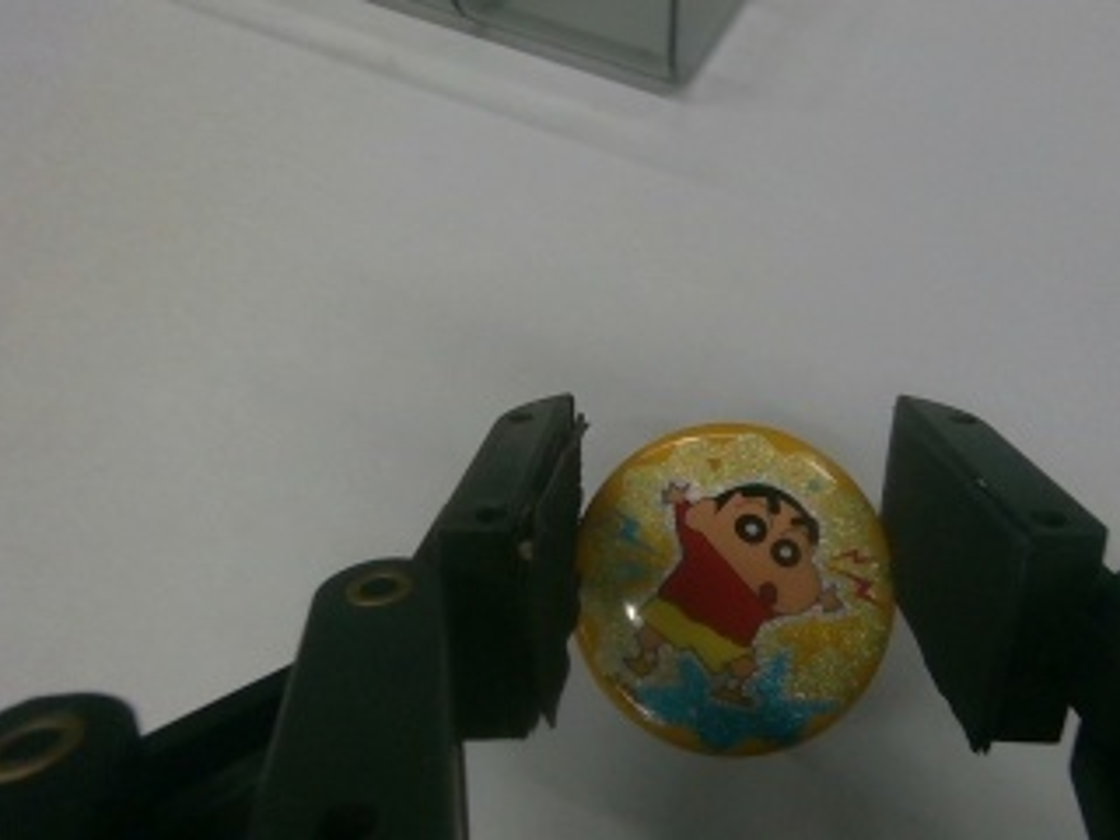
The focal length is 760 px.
The physical width of the round badge comes out to 1.4 inches.
